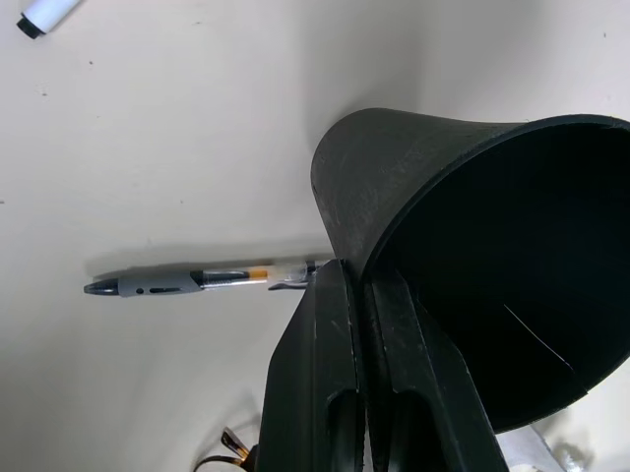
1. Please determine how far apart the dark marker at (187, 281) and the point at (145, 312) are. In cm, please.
3.0 cm
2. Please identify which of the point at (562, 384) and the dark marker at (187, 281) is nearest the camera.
the point at (562, 384)
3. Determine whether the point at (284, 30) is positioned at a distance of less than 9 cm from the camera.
nope
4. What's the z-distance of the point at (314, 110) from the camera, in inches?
7.4 in
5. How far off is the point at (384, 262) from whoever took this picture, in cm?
8.4 cm
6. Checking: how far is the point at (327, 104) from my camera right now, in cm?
18.7 cm
